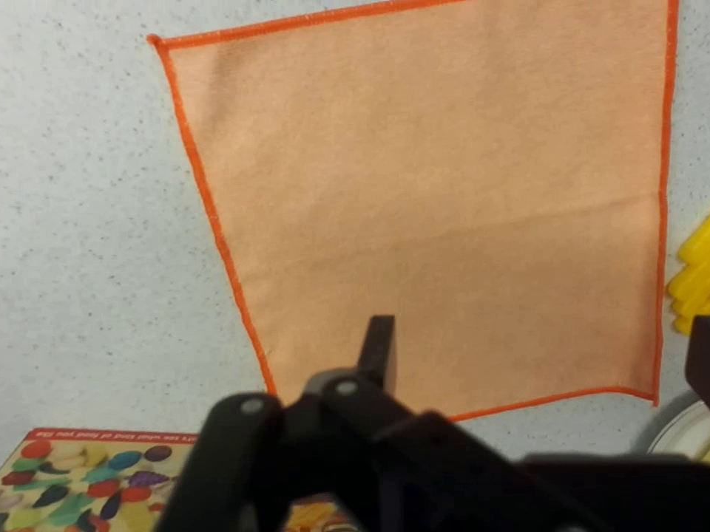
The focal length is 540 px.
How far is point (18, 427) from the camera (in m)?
0.364
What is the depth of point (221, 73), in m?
0.290
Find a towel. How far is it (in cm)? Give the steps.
Pixel: (438, 191)
Edges: (205, 210), (665, 210)
Apparent size = 665 - 205 = 460 px
Actual size ~ 28.3 cm
Depth = focal length * actual size / apparent size = 540 * 28.3 / 460 = 33.2 cm
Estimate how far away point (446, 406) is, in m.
0.391
